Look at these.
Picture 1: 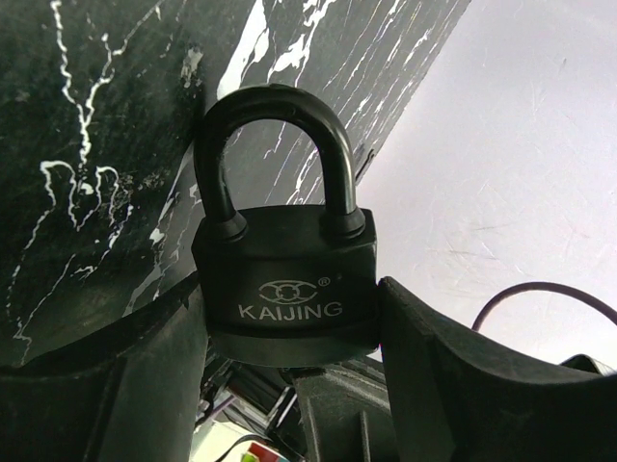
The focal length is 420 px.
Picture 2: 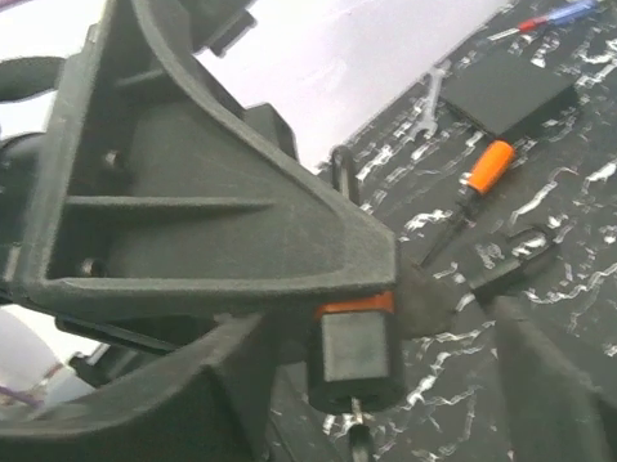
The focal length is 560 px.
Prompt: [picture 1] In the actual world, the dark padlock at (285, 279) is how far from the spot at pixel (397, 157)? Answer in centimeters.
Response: ~54.8 cm

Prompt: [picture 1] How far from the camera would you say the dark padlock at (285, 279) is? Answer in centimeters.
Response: Around 11.6 cm.

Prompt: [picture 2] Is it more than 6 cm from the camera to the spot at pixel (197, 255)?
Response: yes

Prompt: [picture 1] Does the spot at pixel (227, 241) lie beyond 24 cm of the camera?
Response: no

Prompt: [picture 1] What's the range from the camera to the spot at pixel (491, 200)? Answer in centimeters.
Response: Around 60.7 cm.

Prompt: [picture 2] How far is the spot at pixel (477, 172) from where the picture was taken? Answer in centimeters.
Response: About 55.2 cm.

